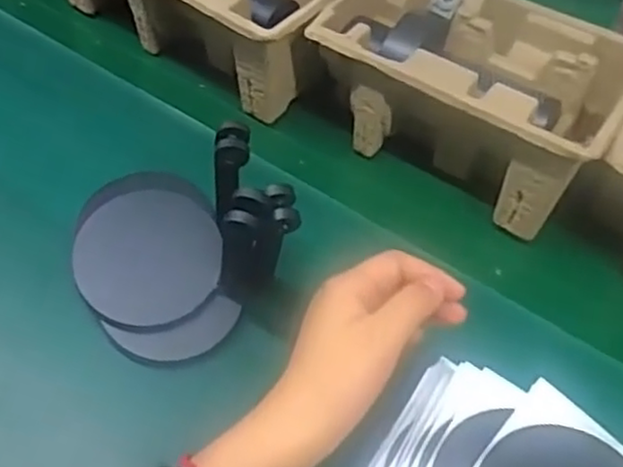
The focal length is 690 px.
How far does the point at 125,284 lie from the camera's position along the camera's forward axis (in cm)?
45.4

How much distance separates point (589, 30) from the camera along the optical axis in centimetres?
52.5

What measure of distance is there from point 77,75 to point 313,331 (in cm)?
34.9

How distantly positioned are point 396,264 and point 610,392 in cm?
20.2

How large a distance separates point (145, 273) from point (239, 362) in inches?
3.47

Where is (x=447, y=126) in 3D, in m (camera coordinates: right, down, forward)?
(0.106, -0.086, 0.547)

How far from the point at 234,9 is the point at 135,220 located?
0.594 ft

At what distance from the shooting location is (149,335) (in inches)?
17.85

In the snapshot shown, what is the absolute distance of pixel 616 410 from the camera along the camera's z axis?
48.2 centimetres

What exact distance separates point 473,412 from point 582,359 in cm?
12.8

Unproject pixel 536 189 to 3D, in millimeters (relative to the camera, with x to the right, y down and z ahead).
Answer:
(155, -33, 494)

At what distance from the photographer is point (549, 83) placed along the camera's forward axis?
52.5cm

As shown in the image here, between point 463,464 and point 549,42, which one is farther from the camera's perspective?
point 549,42

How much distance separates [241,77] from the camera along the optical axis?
0.56m

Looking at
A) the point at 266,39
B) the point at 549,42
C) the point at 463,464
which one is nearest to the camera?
the point at 463,464

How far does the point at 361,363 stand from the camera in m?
0.34

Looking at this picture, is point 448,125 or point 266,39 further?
point 448,125

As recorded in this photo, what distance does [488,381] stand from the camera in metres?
0.41

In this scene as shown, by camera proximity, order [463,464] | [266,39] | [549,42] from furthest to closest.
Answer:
[549,42]
[266,39]
[463,464]

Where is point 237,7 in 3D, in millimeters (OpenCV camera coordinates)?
(-58, -175, 515)

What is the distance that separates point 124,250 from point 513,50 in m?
0.34

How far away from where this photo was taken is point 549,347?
49.1 centimetres
